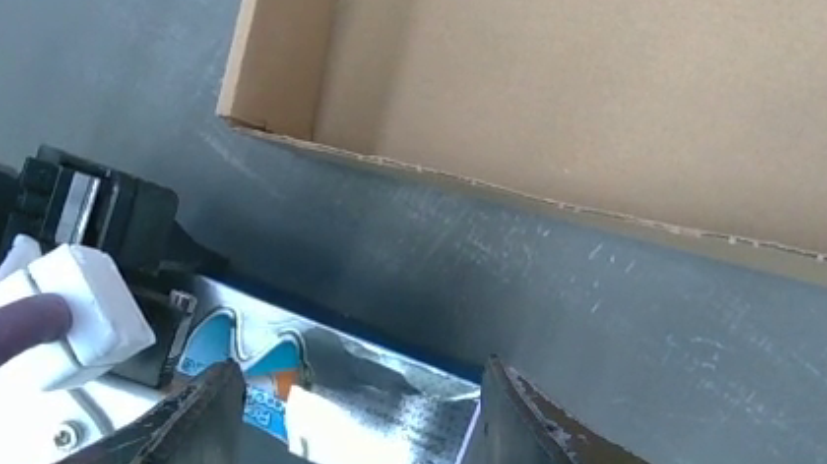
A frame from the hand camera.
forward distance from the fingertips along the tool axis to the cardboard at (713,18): 155 mm
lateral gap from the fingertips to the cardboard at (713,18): right 119 mm
